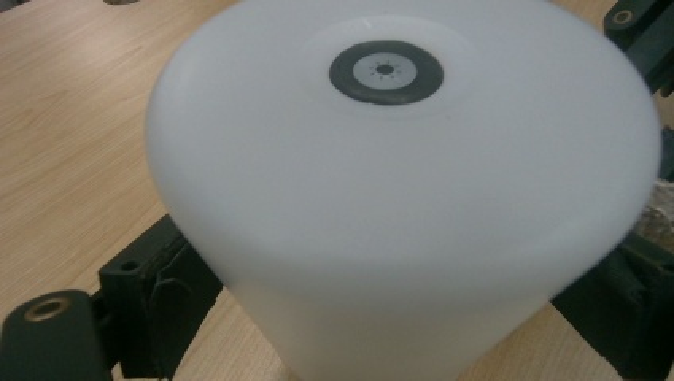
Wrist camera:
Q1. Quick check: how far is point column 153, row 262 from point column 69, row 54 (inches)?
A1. approx. 13 inches

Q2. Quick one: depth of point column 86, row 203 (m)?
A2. approx. 0.19 meters

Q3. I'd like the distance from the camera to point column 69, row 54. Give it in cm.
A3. approx. 29 centimeters

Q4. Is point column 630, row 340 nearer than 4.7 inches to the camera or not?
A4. yes

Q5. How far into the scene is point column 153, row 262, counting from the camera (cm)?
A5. approx. 6 centimeters

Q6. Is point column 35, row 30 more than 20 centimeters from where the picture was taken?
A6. yes

